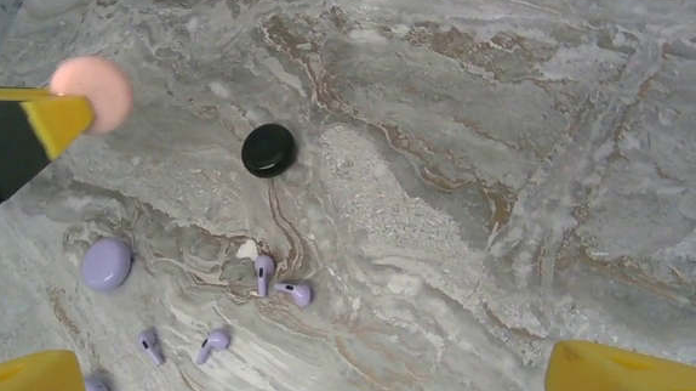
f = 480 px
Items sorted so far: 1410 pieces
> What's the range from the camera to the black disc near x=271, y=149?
40.1 centimetres.
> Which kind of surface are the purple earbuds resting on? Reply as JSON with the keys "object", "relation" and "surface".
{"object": "purple earbuds", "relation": "on", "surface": "grey stone-patterned surface with brown veins"}
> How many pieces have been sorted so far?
So far, 1410 pieces have been sorted.
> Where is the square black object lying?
The black object is round, not square; it's left of centre, toward the top.
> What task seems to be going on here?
A gripper seems to be picking up or sorting small round objects and earbuds scattered on the surface.
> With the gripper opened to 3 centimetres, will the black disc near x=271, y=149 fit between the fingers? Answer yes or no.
No.
